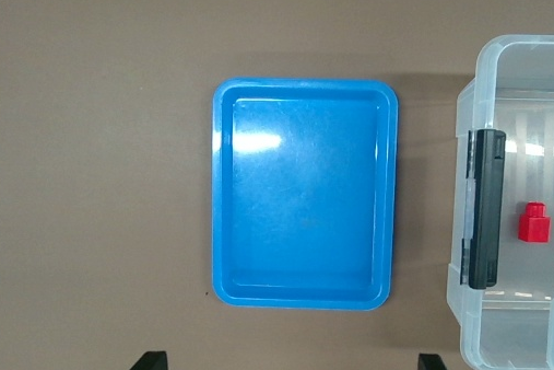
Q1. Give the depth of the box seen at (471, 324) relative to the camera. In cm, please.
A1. 49.2

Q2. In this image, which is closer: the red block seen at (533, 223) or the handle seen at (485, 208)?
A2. handle

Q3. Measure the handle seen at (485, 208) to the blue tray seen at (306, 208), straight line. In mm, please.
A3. 269

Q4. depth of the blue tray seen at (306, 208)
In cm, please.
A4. 64.5

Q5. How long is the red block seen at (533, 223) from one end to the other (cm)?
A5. 5.9

